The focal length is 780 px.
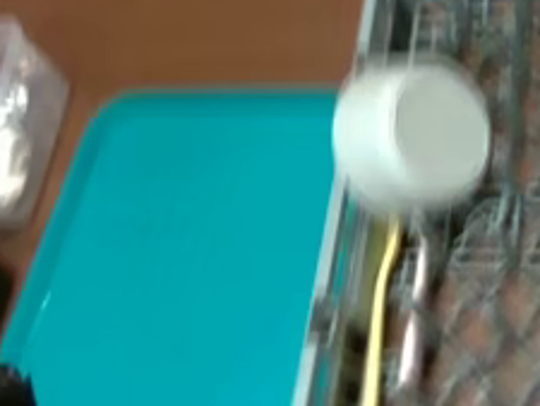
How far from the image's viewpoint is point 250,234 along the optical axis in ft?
2.21

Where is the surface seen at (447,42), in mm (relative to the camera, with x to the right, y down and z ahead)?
(152, -138, 646)

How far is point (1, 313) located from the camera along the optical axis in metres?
0.74

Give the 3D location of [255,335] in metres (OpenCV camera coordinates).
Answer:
(-0.008, 0.101, 0.629)

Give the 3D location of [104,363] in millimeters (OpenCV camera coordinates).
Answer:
(-130, 129, 681)

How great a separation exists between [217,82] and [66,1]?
261 mm

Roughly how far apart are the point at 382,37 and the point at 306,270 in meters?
0.20

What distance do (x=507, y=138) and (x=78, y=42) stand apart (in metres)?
0.50

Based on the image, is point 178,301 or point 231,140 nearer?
point 178,301

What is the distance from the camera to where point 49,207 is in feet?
2.57

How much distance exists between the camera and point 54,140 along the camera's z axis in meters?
0.81

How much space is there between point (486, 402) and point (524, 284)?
0.282 feet

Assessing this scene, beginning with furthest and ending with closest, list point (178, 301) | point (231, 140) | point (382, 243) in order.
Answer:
1. point (231, 140)
2. point (178, 301)
3. point (382, 243)

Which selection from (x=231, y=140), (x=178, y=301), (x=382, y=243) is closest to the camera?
(x=382, y=243)

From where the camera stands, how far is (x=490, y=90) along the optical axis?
617 mm

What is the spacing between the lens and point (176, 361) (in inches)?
25.68

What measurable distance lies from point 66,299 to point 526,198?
1.338 feet

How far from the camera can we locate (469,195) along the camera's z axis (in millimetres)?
586

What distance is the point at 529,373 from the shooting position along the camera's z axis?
1.704ft

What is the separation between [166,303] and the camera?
68.0cm

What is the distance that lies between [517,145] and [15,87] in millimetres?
460

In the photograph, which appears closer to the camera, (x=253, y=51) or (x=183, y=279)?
(x=183, y=279)
